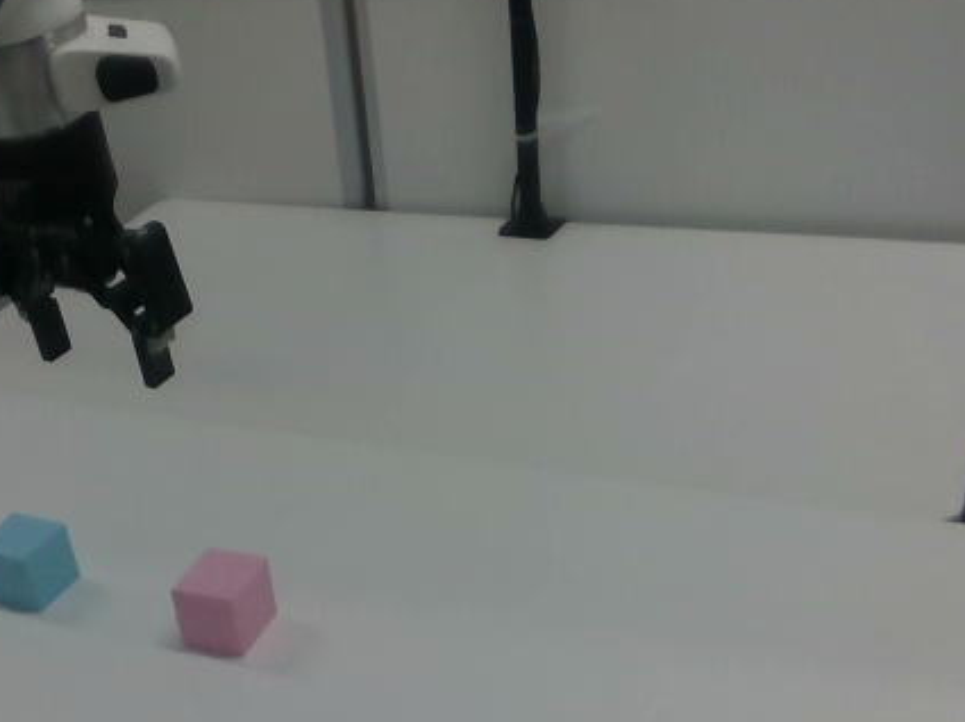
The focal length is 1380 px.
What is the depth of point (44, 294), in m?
0.879
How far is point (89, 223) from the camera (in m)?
0.790
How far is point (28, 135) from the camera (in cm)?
75.7
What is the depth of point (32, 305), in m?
0.873
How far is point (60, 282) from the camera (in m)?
0.837
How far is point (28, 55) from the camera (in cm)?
72.1
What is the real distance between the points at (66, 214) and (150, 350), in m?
0.097
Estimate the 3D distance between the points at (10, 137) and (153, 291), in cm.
11.4
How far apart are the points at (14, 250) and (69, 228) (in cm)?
8.4
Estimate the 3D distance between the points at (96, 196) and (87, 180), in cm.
1.1
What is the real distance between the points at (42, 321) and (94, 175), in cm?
13.2
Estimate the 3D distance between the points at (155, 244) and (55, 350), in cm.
14.2
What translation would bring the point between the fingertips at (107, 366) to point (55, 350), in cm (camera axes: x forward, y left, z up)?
1.9, 3.7, 1.2
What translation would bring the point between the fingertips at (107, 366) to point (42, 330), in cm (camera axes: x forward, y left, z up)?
0.6, 4.3, 2.4
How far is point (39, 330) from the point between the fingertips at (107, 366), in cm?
5.0
